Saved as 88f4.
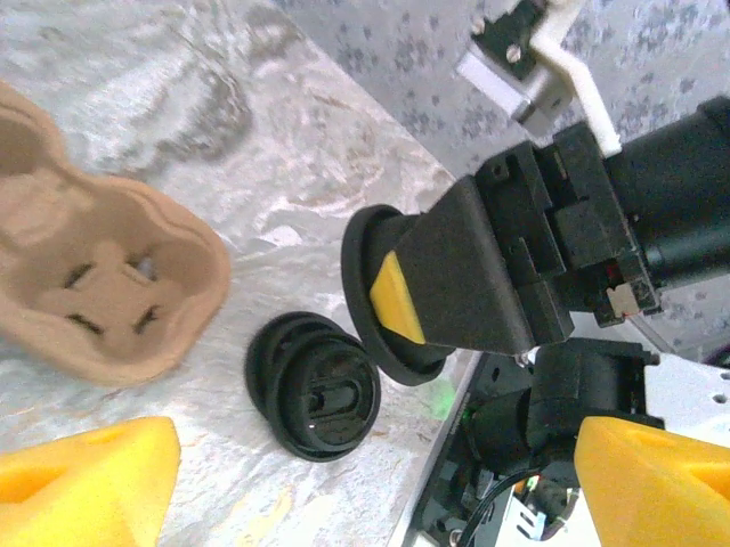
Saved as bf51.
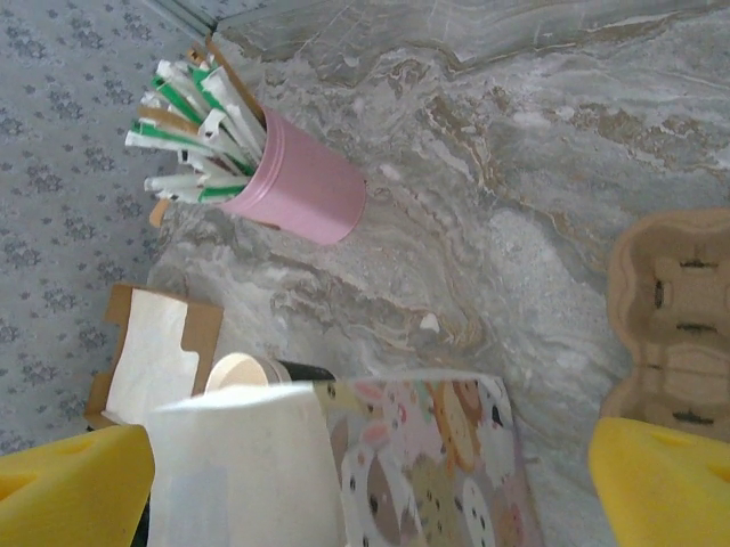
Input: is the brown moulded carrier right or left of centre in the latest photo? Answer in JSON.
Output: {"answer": "right"}
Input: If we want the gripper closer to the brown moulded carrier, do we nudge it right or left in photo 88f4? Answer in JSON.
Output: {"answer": "left"}
